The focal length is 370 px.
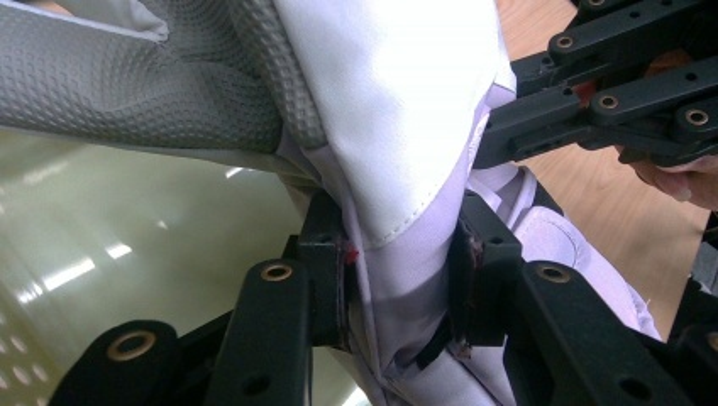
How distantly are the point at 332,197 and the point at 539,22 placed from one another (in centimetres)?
48.8

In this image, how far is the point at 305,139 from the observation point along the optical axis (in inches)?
2.96

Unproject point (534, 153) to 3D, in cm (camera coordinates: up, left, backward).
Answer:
(1.7, -5.9, -12.4)

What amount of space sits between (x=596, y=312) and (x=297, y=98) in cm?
6.5

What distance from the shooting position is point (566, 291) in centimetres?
6.4

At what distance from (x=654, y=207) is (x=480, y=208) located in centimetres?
41.9

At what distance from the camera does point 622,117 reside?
11.2cm

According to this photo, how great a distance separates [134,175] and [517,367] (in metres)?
0.224

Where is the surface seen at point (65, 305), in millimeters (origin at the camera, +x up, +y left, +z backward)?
(-50, 145, -180)

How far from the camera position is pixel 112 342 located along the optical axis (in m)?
0.058

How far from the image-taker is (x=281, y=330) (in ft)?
0.184

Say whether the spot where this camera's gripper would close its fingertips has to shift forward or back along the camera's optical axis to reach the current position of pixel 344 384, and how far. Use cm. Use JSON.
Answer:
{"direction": "forward", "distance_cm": 9.2}

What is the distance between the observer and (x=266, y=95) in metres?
0.082

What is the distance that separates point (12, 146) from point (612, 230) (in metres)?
0.461

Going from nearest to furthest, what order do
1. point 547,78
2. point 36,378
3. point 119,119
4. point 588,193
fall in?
point 119,119
point 547,78
point 36,378
point 588,193

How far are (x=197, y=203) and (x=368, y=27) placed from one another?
0.187 metres

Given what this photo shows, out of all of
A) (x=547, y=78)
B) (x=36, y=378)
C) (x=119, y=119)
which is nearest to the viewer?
(x=119, y=119)

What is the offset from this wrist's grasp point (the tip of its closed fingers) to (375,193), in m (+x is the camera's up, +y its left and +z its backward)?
(0.009, 0.006, 0.037)

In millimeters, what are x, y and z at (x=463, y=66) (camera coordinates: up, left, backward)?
(30, -23, -80)

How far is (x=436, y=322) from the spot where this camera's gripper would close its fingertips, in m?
0.033

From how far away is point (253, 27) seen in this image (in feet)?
0.227

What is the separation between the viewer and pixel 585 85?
5.67 inches

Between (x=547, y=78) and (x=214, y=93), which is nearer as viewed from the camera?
(x=214, y=93)

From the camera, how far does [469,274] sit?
0.076 metres

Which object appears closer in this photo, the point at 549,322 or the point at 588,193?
the point at 549,322

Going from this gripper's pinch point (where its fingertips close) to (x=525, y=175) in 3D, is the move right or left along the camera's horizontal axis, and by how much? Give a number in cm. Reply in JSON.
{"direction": "right", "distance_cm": 4.9}

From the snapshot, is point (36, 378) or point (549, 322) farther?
point (36, 378)
